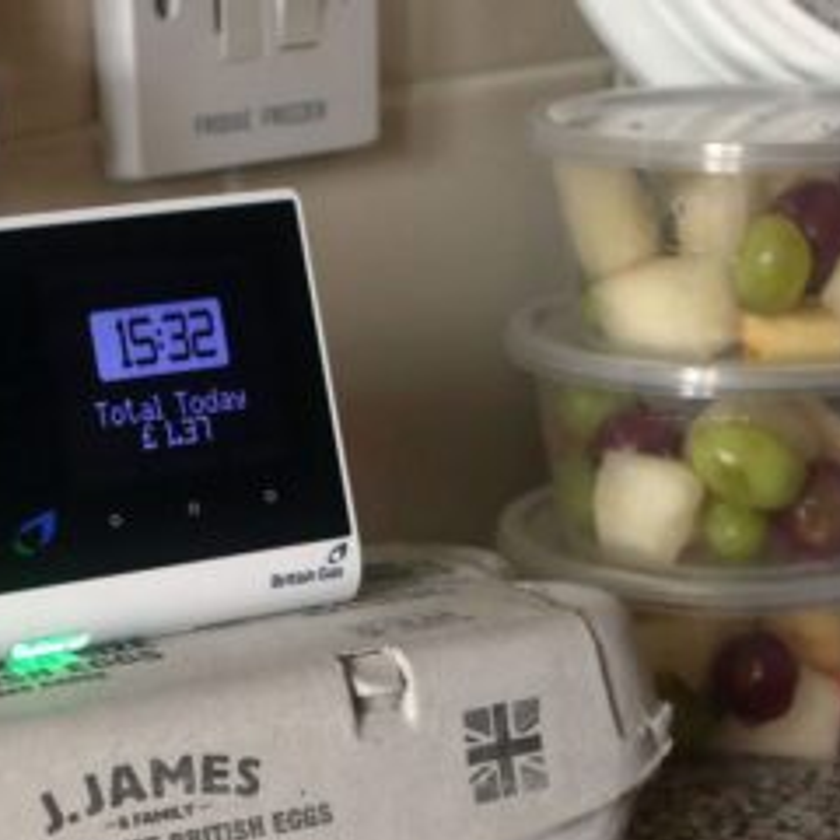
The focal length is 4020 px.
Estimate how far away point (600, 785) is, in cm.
92.1
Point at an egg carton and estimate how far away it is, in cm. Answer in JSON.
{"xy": [40, 824], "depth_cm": 85.1}
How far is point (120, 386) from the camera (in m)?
0.889
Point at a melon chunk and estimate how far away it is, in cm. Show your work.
Pixel: (670, 306)
Opposite edges: (593, 302), (736, 309)
Span in pixels = sqrt((736 - 593)**2 + (309 - 302)**2) = 143 px
Physical span ~ 3.6 cm
Distance = focal length * physical span / span in pixels = 4020 * 3.6 / 143 = 101.2 cm
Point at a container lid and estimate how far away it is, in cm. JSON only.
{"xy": [733, 376], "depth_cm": 98.7}
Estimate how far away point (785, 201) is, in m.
0.982
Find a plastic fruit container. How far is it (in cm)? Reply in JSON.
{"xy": [764, 215], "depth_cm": 98.3}
